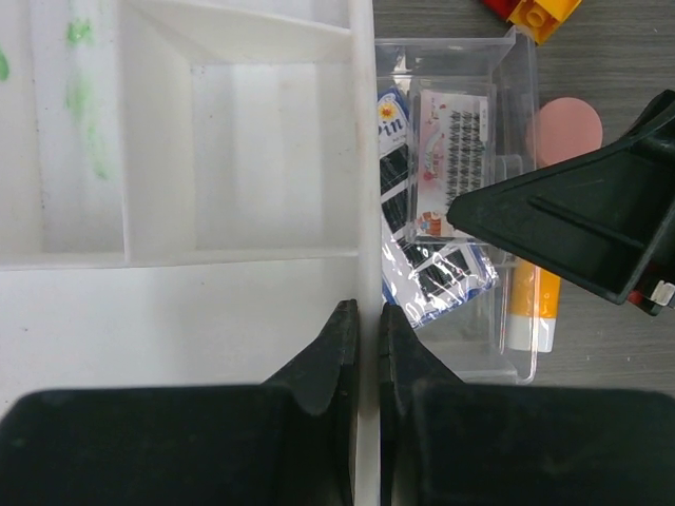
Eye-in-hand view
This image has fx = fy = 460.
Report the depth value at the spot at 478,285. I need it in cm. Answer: 34.6cm
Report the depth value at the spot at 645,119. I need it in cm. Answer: 19.4cm
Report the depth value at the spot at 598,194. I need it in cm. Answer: 17.3cm
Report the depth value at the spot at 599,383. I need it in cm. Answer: 35.6cm
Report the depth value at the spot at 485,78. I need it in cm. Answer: 34.2cm
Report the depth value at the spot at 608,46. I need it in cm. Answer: 34.0cm
